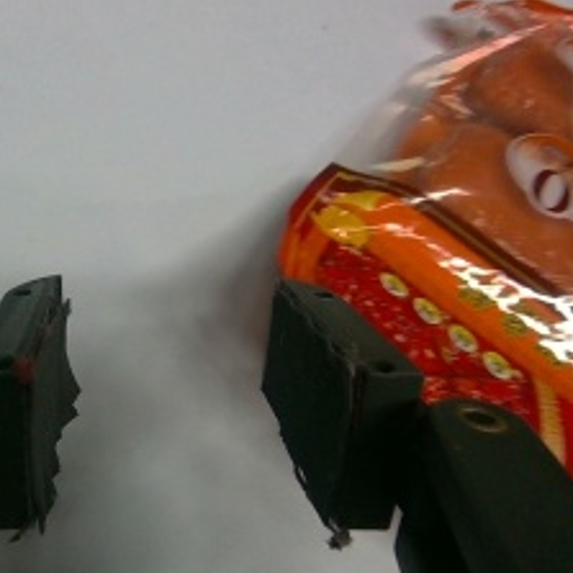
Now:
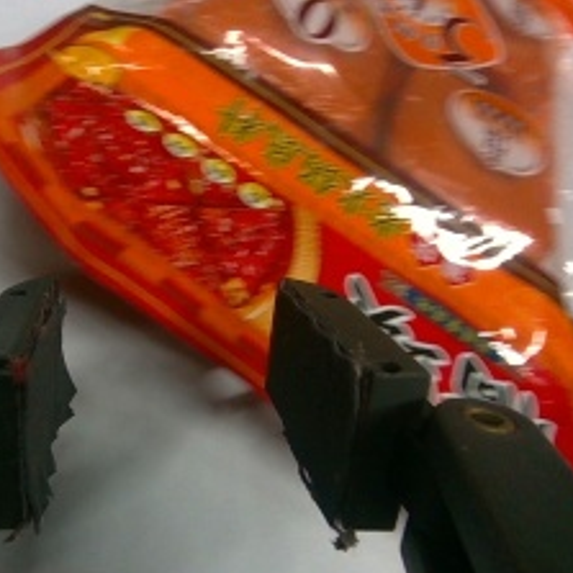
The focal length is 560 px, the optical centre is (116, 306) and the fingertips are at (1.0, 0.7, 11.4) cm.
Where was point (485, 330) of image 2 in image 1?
out of view
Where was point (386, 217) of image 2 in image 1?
out of view
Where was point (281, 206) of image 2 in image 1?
[522, 378]
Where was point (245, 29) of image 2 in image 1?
[483, 200]
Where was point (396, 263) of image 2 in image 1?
out of view
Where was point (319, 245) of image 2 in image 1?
[561, 421]
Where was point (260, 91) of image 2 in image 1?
[500, 261]
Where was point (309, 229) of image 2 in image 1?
[550, 404]
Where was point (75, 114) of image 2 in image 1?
[342, 279]
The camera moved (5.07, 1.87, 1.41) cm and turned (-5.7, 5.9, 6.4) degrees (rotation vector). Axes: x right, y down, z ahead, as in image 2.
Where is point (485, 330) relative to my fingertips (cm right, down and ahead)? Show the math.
In image 1: out of view, so can't triangulate
Depth ≈ 15.2 cm
Right of the camera = (x - centre x) × depth / focal length = (485 - 116) × 15.2 / 560 = 10.0 cm
Down from the camera = (y - centre y) × depth / focal length = (330 - 306) × 15.2 / 560 = 0.7 cm
Offset = (right, down, depth) - fingertips = (10.0, 0.7, 15.2) - (1.0, 0.7, 11.4) = (9.0, 0.0, 3.8) cm
Between the fingers? no
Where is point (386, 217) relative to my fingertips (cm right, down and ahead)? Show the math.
In image 1: out of view, so can't triangulate
Depth ≈ 15.5 cm
Right of the camera = (x - centre x) × depth / focal length = (386 - 116) × 15.5 / 560 = 7.5 cm
Down from the camera = (y - centre y) × depth / focal length = (217 - 306) × 15.5 / 560 = -2.5 cm
Offset = (right, down, depth) - fingertips = (7.5, -2.5, 15.5) - (1.0, 0.7, 11.4) = (6.5, -3.2, 4.1) cm
Between the fingers? no
